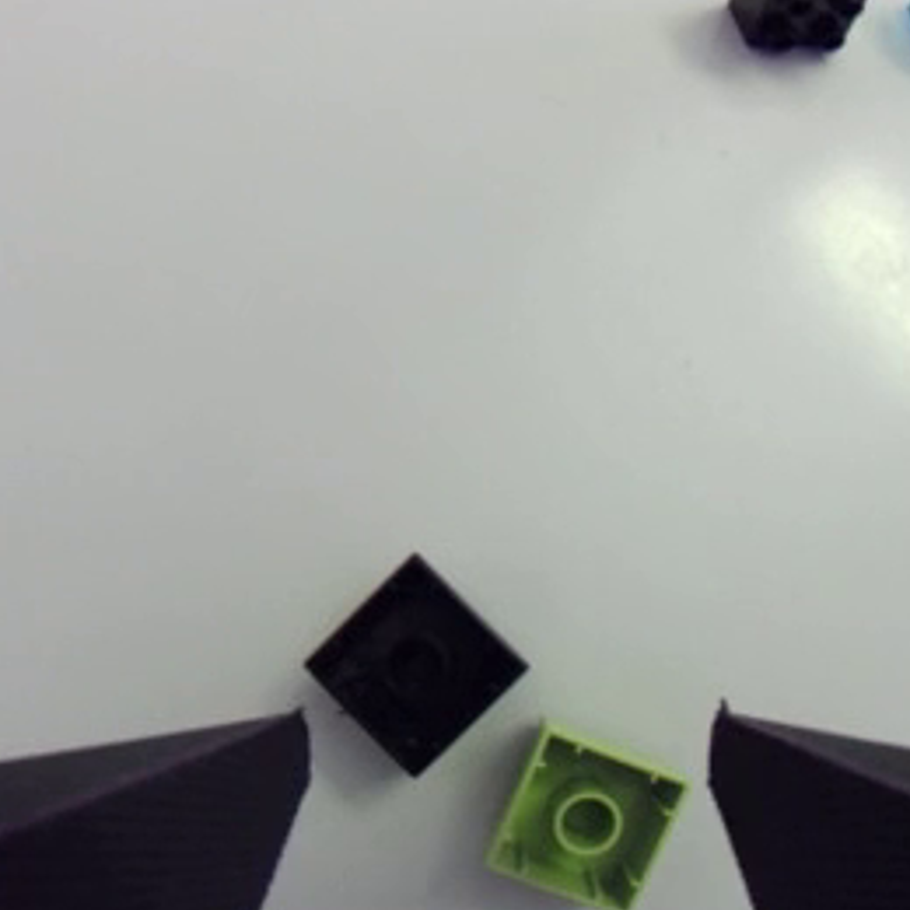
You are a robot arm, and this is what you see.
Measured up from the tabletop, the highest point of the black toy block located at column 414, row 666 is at 23 millimeters.
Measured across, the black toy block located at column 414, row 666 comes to 31 millimeters.
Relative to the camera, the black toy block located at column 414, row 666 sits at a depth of 152 millimeters.
